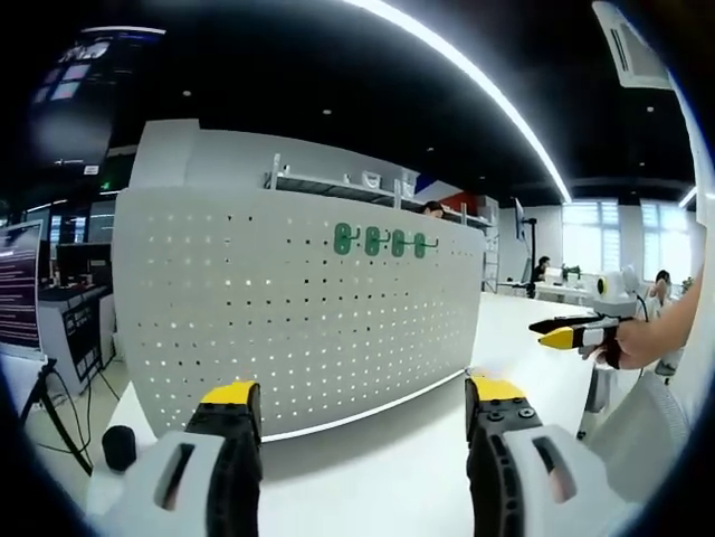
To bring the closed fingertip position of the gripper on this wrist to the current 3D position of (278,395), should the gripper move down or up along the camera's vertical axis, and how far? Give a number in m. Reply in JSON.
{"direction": "down", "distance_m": 0.126}

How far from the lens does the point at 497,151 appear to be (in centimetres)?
288.6

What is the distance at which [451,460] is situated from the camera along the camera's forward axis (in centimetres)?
25.3

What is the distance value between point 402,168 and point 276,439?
11.219 ft

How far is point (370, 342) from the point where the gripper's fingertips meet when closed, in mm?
257

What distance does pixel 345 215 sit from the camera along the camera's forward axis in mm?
328

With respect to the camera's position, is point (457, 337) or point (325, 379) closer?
point (325, 379)

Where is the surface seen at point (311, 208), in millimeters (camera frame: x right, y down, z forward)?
(-65, -85, 300)

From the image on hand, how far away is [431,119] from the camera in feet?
7.83

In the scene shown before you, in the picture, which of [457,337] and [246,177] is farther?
[246,177]

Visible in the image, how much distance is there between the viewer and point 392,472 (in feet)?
0.79

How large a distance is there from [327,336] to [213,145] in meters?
2.93

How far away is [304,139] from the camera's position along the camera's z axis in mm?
2725

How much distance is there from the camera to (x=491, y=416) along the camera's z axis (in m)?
0.07

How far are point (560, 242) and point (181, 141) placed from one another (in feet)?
22.79

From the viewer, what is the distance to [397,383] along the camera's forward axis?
41.8 cm

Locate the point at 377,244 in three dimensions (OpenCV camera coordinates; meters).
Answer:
(0.025, -0.044, 0.362)

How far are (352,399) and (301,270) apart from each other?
0.786ft

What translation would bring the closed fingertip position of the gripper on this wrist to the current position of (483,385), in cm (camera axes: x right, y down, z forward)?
(6.2, 0.3, -3.1)

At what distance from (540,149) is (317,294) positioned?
11.564 feet

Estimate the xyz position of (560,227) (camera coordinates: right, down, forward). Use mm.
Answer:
(4624, -1053, 3944)

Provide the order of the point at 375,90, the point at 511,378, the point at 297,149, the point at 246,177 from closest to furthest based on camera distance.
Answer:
the point at 511,378 < the point at 375,90 < the point at 246,177 < the point at 297,149

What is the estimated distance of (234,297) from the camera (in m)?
0.26

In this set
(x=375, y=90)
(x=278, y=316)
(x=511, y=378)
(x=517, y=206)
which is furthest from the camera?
(x=375, y=90)

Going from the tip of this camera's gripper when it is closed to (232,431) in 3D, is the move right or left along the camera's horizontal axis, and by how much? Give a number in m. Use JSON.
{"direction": "left", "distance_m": 0.040}

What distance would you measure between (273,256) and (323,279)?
7.6 cm

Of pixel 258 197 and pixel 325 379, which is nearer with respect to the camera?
pixel 258 197
